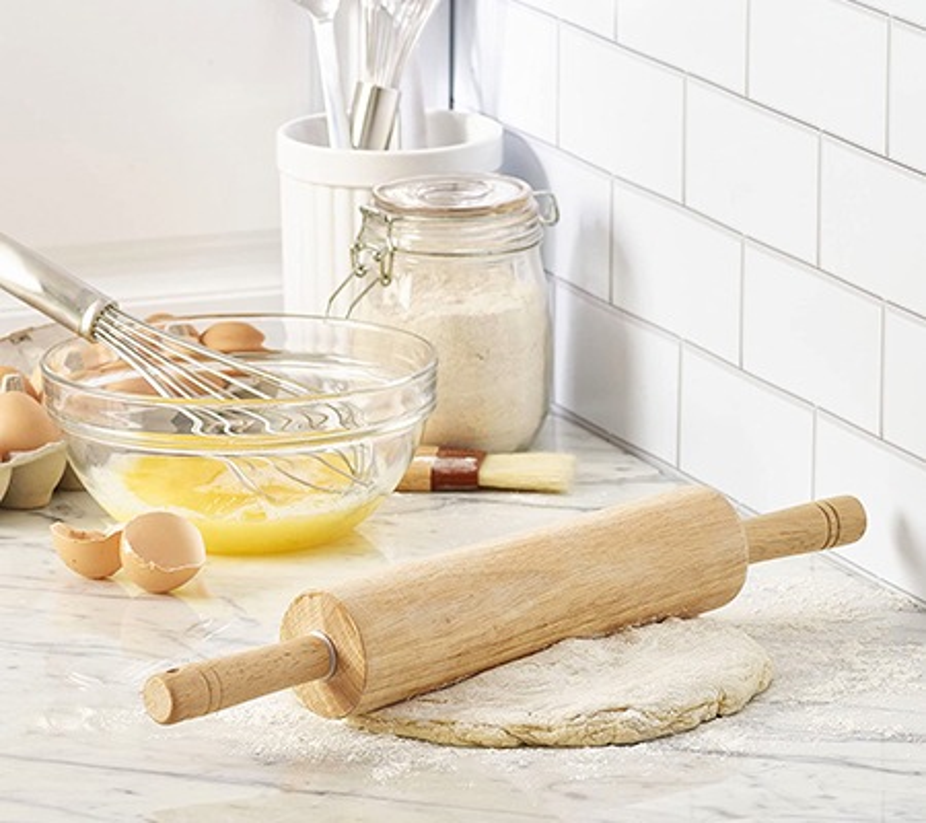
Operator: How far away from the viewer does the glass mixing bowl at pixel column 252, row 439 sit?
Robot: about 189.4 cm
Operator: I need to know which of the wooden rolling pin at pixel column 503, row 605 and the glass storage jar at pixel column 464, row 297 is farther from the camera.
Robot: the glass storage jar
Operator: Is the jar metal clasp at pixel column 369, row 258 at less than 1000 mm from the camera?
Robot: no
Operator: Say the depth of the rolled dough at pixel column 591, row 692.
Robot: about 170.2 cm
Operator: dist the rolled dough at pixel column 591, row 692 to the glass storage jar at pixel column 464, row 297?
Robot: about 41.6 cm
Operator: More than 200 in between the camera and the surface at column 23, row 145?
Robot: no
